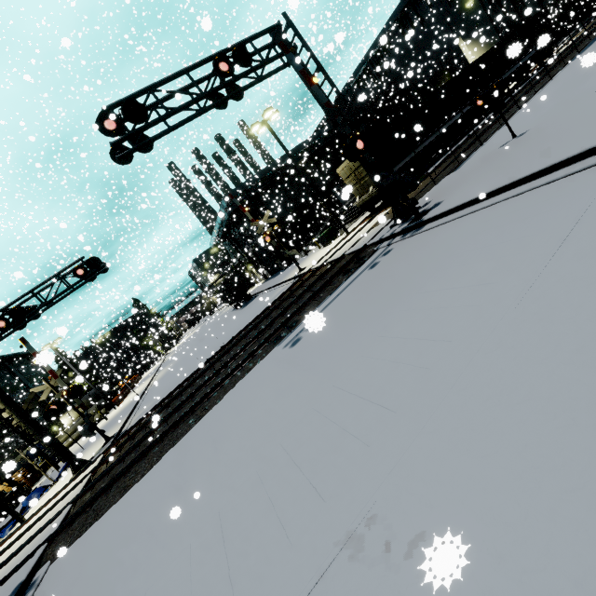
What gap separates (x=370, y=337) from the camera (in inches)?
251

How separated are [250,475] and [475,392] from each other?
385cm

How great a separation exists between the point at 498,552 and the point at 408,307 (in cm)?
458

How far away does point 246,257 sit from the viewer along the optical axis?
145 ft

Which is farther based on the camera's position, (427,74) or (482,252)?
(427,74)

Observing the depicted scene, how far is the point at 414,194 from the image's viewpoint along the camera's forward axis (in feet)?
52.8

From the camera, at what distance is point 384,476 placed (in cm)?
333

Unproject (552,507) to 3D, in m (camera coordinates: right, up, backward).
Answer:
(1.85, -1.52, -2.17)

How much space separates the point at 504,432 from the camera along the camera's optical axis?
285cm

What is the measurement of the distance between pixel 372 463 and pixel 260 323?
42.4ft

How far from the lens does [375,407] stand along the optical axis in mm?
4375

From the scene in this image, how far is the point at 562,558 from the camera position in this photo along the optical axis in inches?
76.0

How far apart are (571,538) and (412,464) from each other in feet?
4.55

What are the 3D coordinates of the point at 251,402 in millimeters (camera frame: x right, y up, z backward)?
(-1227, -2789, -7934)

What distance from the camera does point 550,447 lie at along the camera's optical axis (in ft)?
8.15

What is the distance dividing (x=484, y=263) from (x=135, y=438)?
51.1 feet

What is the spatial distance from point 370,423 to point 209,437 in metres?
5.46

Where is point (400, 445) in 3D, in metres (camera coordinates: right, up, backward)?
(1.22, -1.74, -3.52)

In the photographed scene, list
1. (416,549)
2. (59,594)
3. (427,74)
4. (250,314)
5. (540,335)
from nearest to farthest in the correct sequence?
1. (416,549)
2. (540,335)
3. (59,594)
4. (250,314)
5. (427,74)

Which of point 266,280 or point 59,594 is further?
point 266,280

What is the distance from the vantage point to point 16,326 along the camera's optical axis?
15945mm

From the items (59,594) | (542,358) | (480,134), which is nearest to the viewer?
(542,358)

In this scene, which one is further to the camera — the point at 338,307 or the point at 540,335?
the point at 338,307
